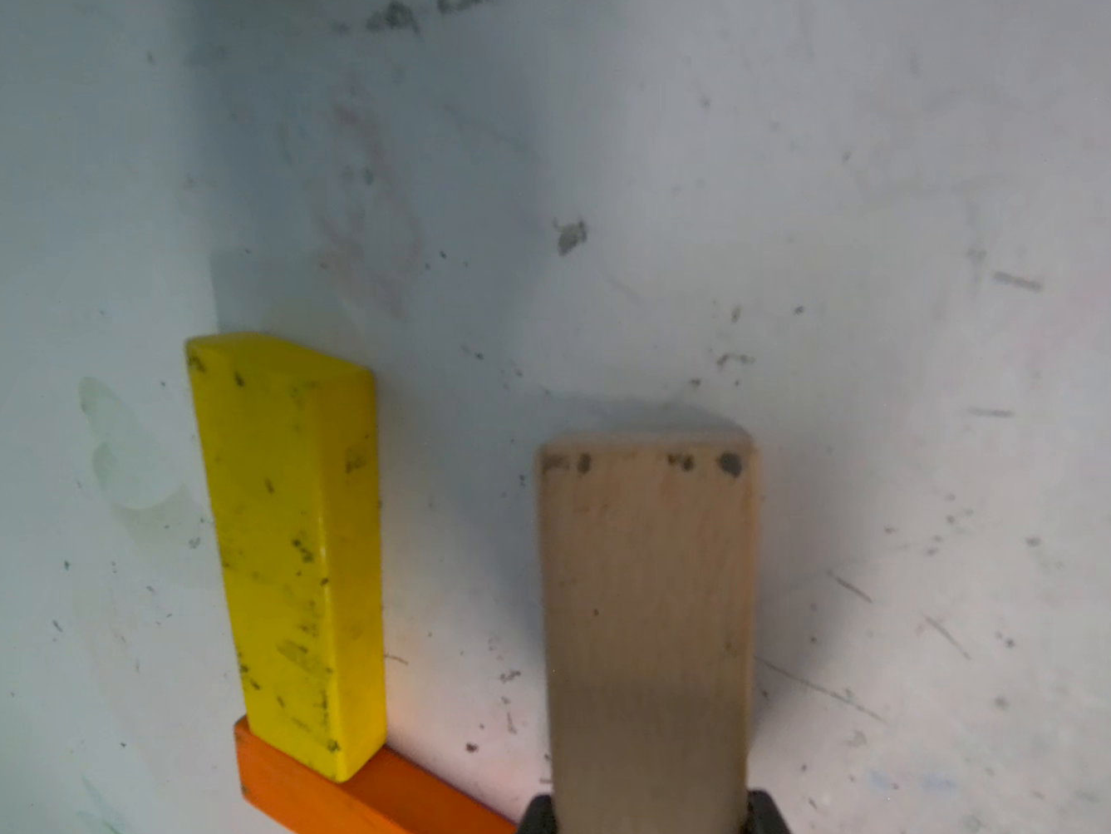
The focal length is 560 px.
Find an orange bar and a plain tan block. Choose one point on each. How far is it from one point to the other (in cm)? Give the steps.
Orange bar: pixel (385, 824), depth: about 13.0 cm
Plain tan block: pixel (648, 650), depth: about 7.8 cm
Difference across the image: about 7.9 cm
Depth difference = 13.0 - 7.8 = 5.2 cm
Straight-line distance = sqrt(difference across the image^2 + depth difference^2) = sqrt(7.9^2 + 5.2^2) = 9.5 cm
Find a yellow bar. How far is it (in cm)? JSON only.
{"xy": [295, 547], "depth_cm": 10.8}
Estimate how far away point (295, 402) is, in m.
0.094
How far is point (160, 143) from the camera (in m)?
0.106
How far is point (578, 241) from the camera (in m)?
0.084
